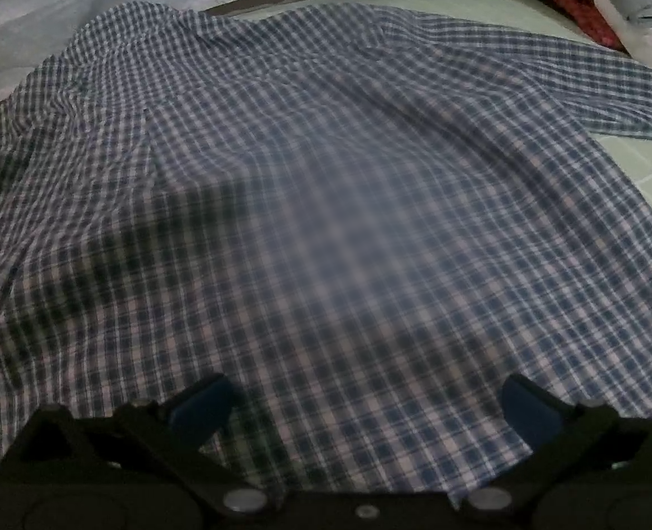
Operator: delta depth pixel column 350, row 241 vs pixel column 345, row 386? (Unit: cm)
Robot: approx. 4.3 cm
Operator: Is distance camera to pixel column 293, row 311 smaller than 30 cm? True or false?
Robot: true
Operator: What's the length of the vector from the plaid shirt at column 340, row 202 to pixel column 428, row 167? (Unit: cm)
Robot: approx. 5.9 cm
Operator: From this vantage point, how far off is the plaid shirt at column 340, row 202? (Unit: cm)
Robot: approx. 21.4 cm
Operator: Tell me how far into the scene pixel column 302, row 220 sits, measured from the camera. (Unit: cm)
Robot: approx. 20.6 cm
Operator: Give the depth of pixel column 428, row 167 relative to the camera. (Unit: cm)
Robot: approx. 23.1 cm
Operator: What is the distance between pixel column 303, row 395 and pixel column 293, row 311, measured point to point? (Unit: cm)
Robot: approx. 3.8 cm
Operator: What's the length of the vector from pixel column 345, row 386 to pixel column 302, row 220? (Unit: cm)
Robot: approx. 8.7 cm
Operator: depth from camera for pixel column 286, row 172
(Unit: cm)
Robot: approx. 23.2 cm
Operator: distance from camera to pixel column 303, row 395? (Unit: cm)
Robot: approx. 15.6 cm
